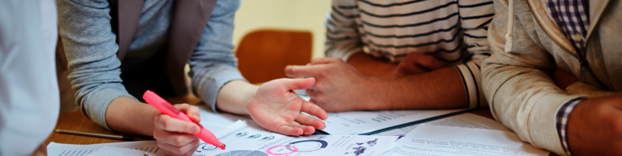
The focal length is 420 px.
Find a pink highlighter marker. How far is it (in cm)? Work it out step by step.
Pixel: (181, 116)
Edges: (144, 92), (224, 148)
Span in the image = sqrt((224 - 144)^2 + (148 - 92)^2) = 98 px
Real span: about 12.3 cm
Depth = focal length * real span / span in the image = 420 * 12.3 / 98 = 52.7 cm
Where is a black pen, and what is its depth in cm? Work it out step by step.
Pixel: (96, 135)
Edges: (54, 130), (133, 139)
Span in the image = sqrt((133 - 54)^2 + (139 - 130)^2) = 80 px
Real span: about 11.7 cm
Depth = focal length * real span / span in the image = 420 * 11.7 / 80 = 61.4 cm
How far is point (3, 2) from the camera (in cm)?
36.7
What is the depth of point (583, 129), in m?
0.479
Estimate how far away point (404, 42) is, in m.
0.907
